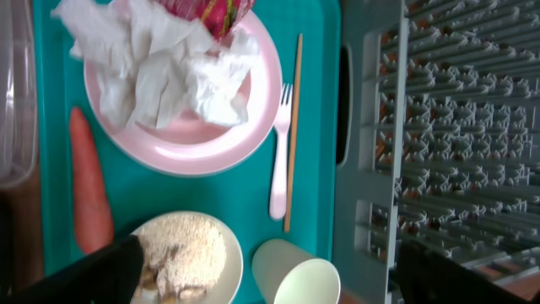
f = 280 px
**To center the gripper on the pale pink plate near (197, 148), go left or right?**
left

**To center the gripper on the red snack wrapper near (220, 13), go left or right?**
left

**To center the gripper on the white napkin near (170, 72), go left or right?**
left

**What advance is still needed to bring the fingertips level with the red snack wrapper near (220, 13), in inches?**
6.9 in

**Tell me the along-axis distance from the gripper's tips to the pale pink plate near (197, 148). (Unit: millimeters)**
185 mm

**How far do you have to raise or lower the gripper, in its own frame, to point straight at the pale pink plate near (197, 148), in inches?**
1.9 in down

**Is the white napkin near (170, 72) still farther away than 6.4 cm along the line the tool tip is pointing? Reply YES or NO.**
YES

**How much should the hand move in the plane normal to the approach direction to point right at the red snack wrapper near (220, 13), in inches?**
1.6 in left and 3.0 in up

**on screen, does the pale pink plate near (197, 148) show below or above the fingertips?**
above

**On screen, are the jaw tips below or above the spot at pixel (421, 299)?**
above

